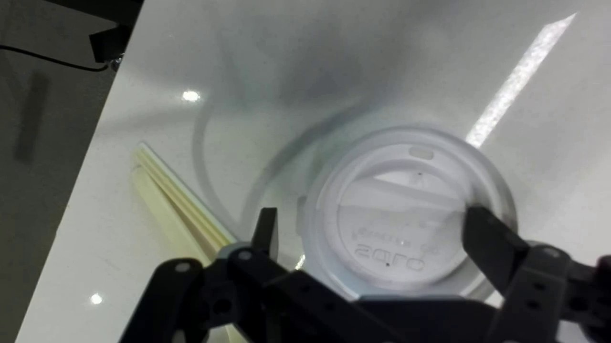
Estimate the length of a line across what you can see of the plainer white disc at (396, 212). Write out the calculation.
True size ≈ 9.7 cm
Edges: (304, 214), (514, 210)
Size in the image = √((514 − 304)² + (214 − 210)²) = 210 px
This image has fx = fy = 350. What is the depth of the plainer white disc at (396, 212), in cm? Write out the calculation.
Depth = focal length × true size ÷ size in the image = 350 × 9.7 ÷ 210 = 16.2 cm
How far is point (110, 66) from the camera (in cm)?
109.8
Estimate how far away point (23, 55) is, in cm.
116.9
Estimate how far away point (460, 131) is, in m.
0.158
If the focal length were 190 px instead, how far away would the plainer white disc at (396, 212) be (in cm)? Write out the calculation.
Depth = focal length × true size ÷ size in the image = 190 × 9.7 ÷ 210 = 8.8 cm
